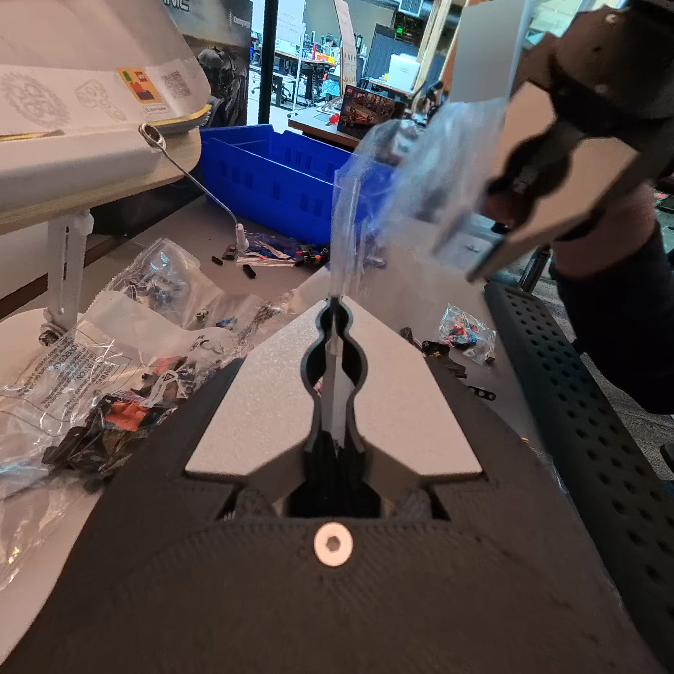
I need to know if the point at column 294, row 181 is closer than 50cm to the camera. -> yep
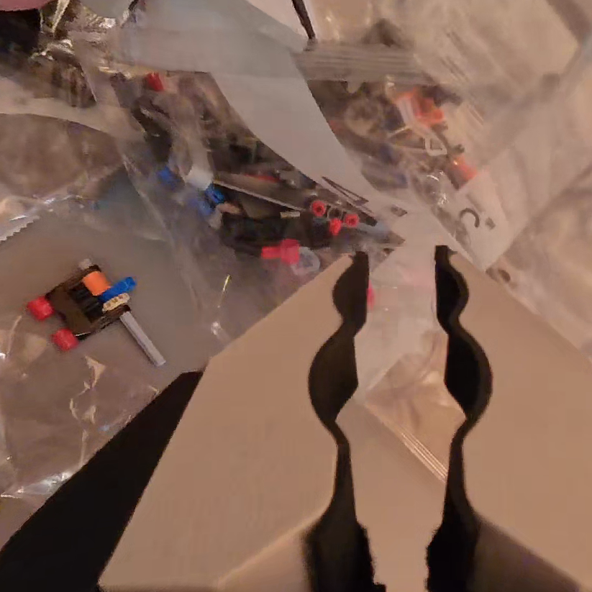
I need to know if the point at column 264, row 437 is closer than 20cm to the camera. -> yep
